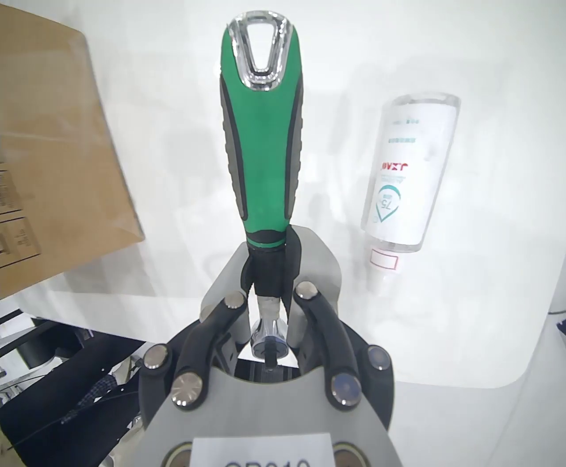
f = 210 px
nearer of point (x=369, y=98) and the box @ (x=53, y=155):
point (x=369, y=98)
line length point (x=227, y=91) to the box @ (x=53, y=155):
223 mm
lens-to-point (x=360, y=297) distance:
205 mm
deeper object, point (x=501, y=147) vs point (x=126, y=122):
point (x=126, y=122)
